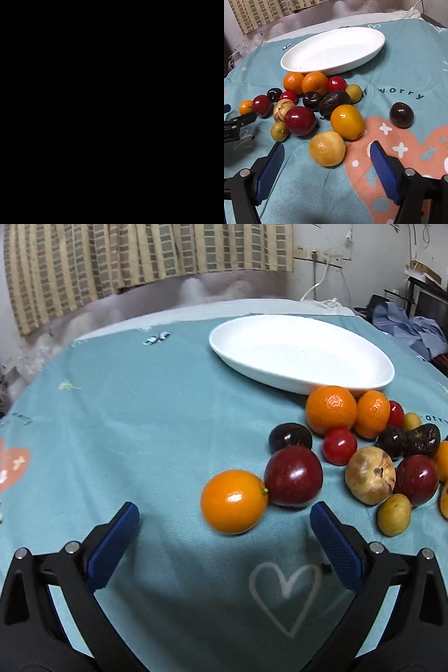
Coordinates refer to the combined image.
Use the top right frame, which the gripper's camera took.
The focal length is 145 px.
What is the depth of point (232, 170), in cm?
17.3
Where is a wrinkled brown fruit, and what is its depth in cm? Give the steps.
Location: (334, 100)
Opposite edges: (318, 111), (347, 93)
Size in pixels = sqrt((347 - 318)^2 + (111 - 93)^2) = 34 px
Real size ≈ 4.3 cm
Distance = focal length * real size / size in pixels = 145 * 4.3 / 34 = 18.3 cm
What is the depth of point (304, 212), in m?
0.11
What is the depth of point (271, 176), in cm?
8.0
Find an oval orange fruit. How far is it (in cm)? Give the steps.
Location: (347, 122)
Opposite edges: (333, 110), (362, 134)
Size in pixels = sqrt((362 - 333)^2 + (134 - 110)^2) = 38 px
Real size ≈ 4.3 cm
Distance = focal length * real size / size in pixels = 145 * 4.3 / 38 = 16.4 cm
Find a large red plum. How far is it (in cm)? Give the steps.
Location: (300, 120)
Opposite edges: (287, 111), (313, 130)
Size in pixels = sqrt((313 - 287)^2 + (130 - 111)^2) = 32 px
Real size ≈ 4.1 cm
Distance = focal length * real size / size in pixels = 145 * 4.1 / 32 = 18.6 cm
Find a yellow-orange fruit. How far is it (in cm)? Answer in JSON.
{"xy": [327, 147], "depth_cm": 13.9}
